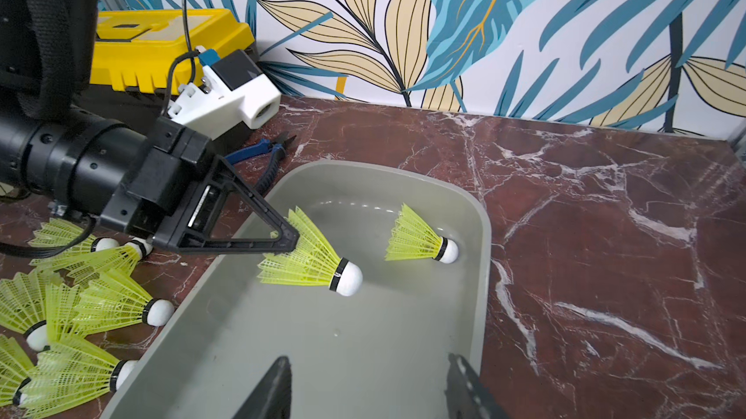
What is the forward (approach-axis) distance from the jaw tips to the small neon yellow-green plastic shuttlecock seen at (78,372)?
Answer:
0.118 m
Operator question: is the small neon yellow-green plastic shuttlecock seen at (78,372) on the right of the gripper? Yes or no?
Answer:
No
